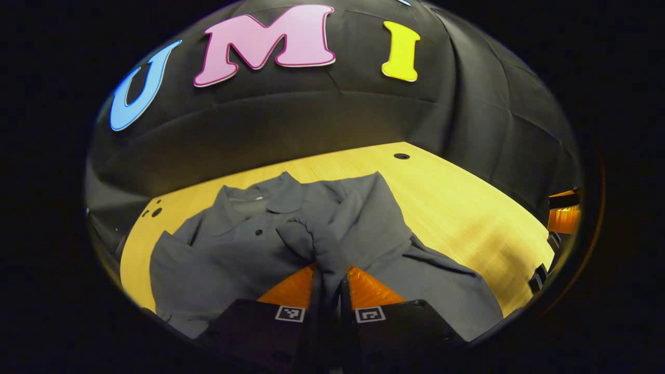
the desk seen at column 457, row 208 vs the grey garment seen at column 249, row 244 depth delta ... 47 mm
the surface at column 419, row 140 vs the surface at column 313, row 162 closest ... the surface at column 313, row 162
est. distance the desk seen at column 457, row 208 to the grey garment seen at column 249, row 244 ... 414 mm
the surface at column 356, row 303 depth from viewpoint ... 76 mm
